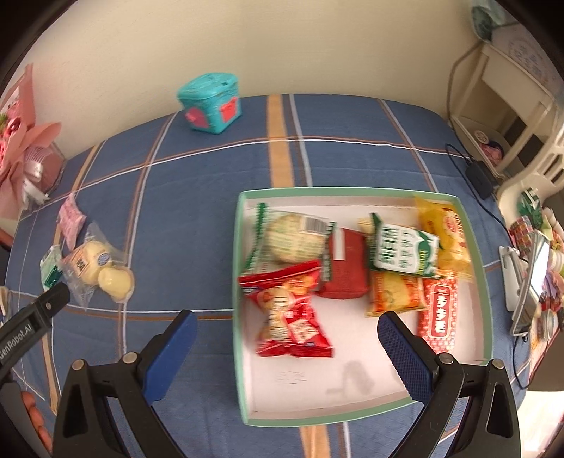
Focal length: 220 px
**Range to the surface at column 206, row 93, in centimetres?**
Maybe 22.8 cm.

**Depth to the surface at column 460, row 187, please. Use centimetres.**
About 27.0 cm from the camera.

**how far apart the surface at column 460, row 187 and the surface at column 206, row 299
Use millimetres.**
Roughly 414 mm.

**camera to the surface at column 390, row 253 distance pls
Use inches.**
Roughly 6.6 in from the viewpoint.

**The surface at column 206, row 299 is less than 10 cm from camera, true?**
No.

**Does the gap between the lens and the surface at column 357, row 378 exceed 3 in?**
Yes.

